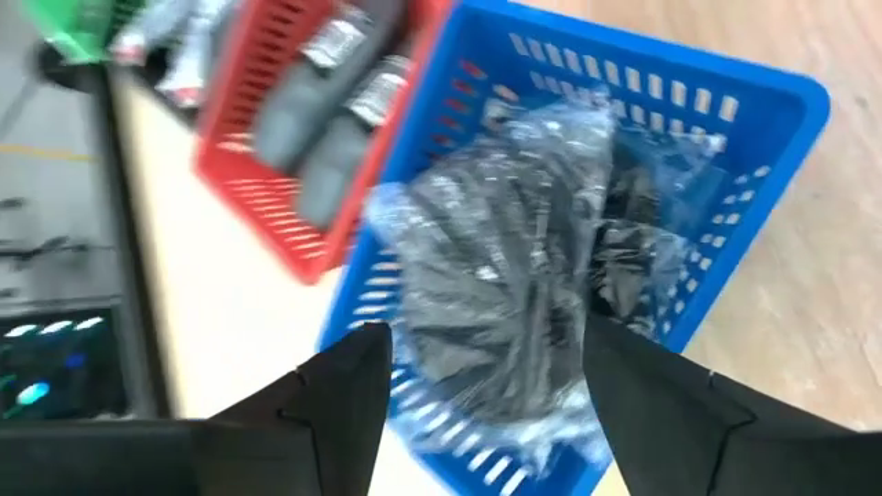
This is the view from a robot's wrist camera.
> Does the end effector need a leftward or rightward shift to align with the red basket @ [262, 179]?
The red basket @ [262, 179]? left.
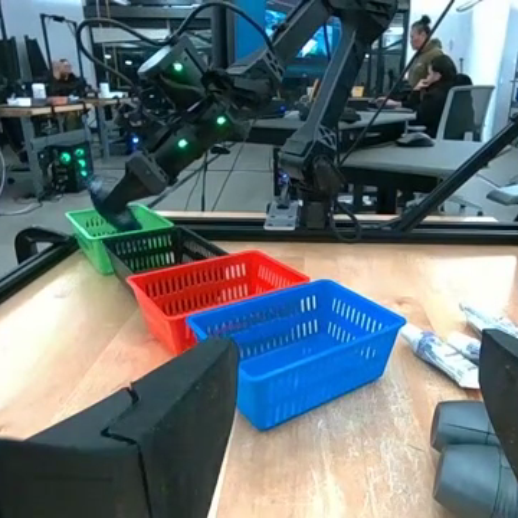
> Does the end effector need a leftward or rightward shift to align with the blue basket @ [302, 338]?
The blue basket @ [302, 338]? left.
